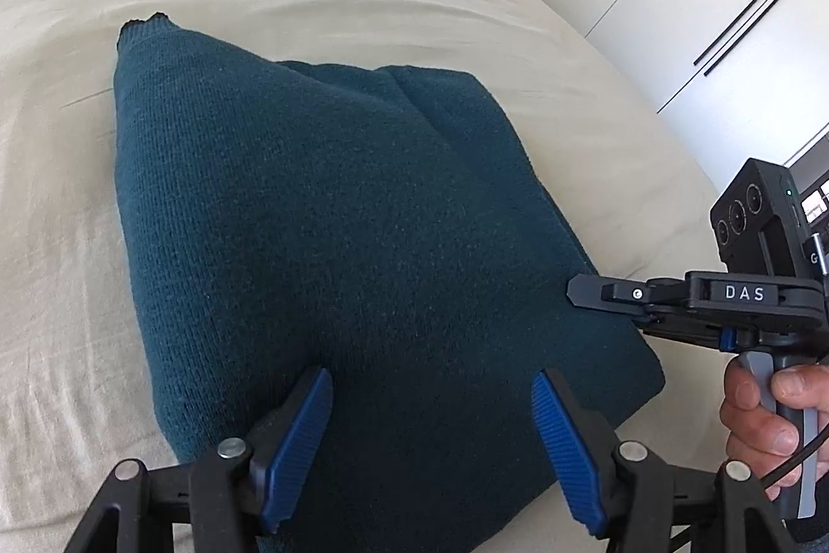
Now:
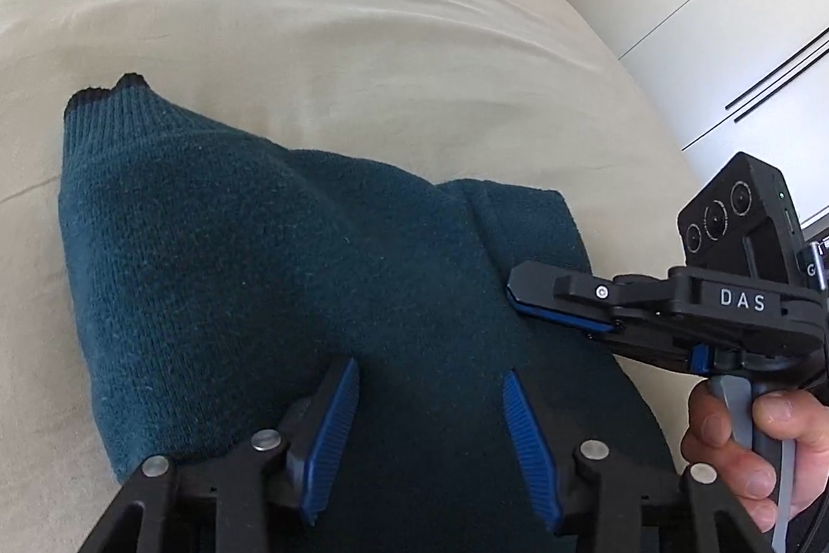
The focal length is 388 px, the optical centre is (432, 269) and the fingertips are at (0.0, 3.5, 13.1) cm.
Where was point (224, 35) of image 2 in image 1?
[214, 18]
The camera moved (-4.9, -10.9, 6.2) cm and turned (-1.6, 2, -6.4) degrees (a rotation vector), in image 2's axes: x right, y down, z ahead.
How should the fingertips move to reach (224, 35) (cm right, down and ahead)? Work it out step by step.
Match in image 1: (214, 18)
Lens distortion: too large to triangulate
Depth by eye ~ 16.4 cm
Right of the camera ~ -11.6 cm
Down from the camera ~ -13.1 cm
From the fingertips = (right, down, depth) - fingertips = (-11.6, -13.1, 16.4) - (0.0, 3.5, 13.1) = (-11.6, -16.6, 3.3) cm
If I closed now, would that point be between the fingertips? no
